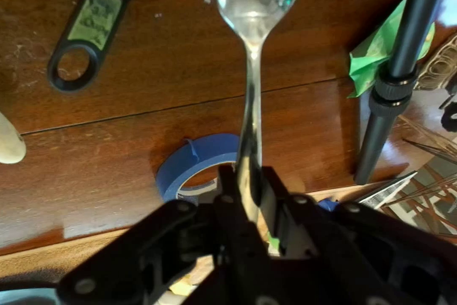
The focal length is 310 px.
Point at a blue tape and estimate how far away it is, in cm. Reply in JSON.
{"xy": [209, 151], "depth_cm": 29.2}
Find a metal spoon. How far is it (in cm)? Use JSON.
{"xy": [252, 15], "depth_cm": 15.1}
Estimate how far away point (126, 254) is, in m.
0.094
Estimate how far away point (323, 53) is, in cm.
27.5
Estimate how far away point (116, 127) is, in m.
0.249
